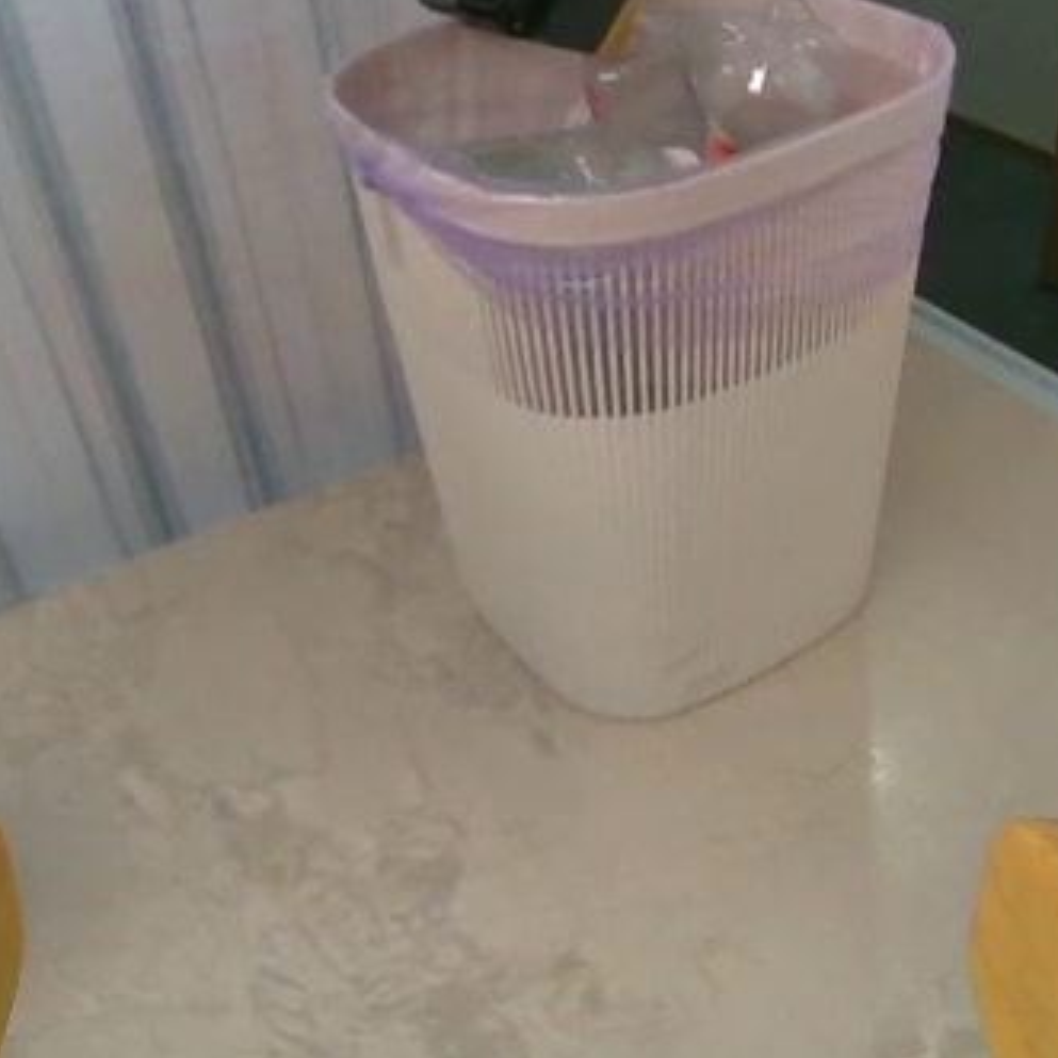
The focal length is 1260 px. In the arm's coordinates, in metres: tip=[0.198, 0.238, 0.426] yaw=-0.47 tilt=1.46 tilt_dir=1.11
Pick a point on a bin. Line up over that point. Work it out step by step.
Bin: pixel (653, 375)
Going straight down, the gripper lands: below the image
Gap right in the image: about 0.044 m
Gap up in the image: about 0.373 m
Image right, in the arm's axes = (cos(yaw), sin(yaw)) = (cos(-0.47), sin(-0.47)) = (0.892, -0.453)
Image up, in the arm's axes = (-sin(yaw), cos(yaw)) = (0.453, 0.892)
Move = gap right * image right + gap up * image up = 0.044 * (0.892, -0.453) + 0.373 * (0.453, 0.892) = (0.208, 0.313) m
Target = tip + move = (0.198, 0.238) + (0.208, 0.313) = (0.406, 0.551) m
Length of the move = sqrt(0.208^2 + 0.313^2) = 0.376 m
Lined up before the move (within 0.02 m)? 0.376 >= 0.02, so no
